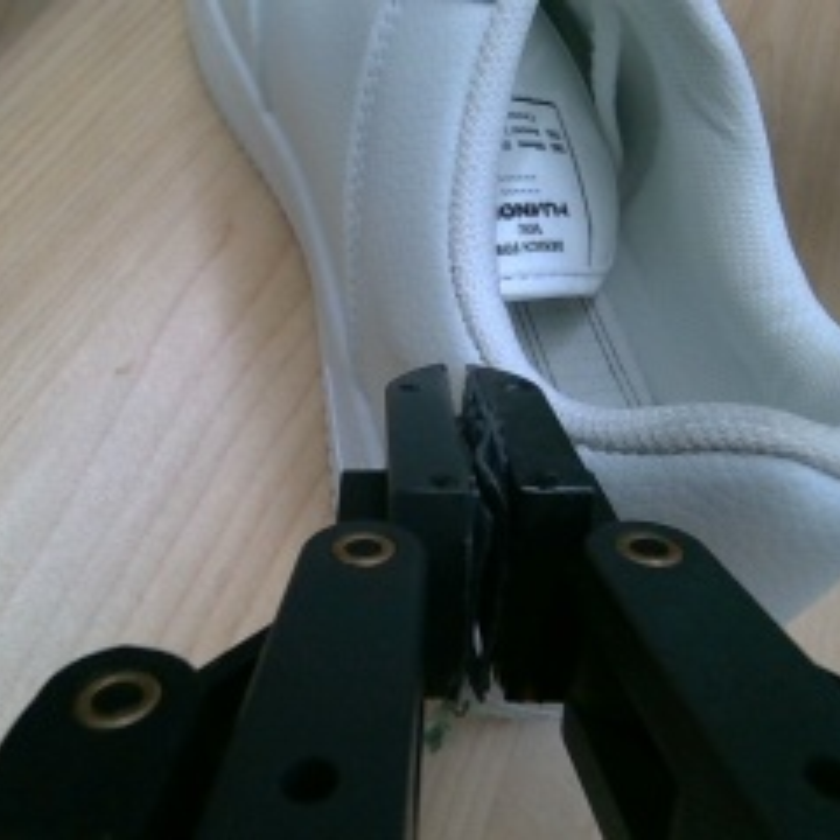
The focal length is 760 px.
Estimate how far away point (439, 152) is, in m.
0.13
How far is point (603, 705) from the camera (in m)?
0.08
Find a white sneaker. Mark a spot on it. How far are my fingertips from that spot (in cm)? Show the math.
Where the fingertips would meet: pixel (449, 433), depth ≈ 11.2 cm
White sneaker: pixel (775, 442), depth ≈ 9.7 cm
Ahead = object depth - fingertip depth = 9.7 - 11.2 = -1.5 cm
Right of the fingertips ≈ 4.0 cm
Down from the fingertips ≈ 0.1 cm
Total distance = sqrt(ahead^2 + right^2 + down^2) = sqrt((-1.5)^2 + 4.0^2 + 0.1^2) = 4.3 cm
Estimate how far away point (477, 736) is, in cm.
16.5
